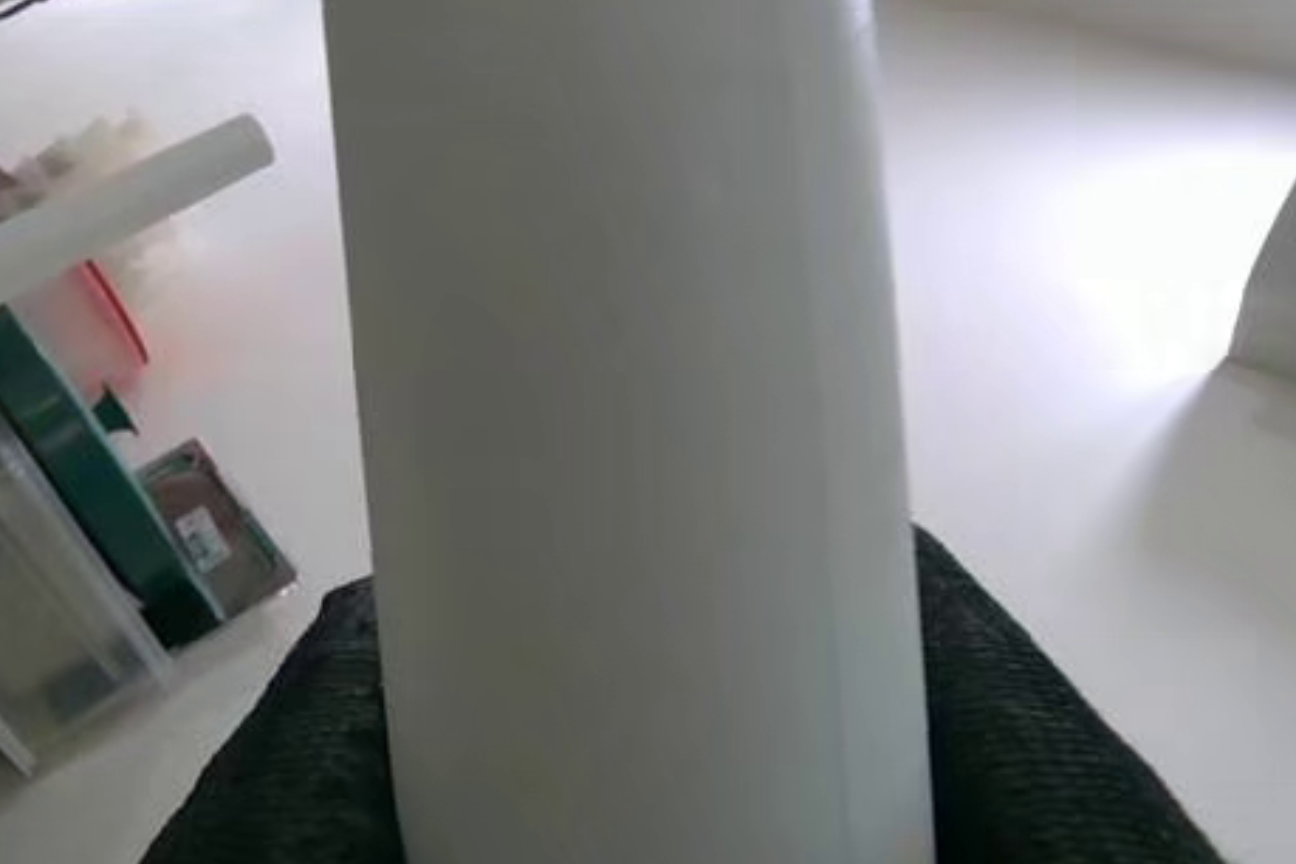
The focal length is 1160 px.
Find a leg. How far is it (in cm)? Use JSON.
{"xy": [619, 450], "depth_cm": 5.9}
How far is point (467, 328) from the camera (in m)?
0.060
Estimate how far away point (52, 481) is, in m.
0.887
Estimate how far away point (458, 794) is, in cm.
6.2
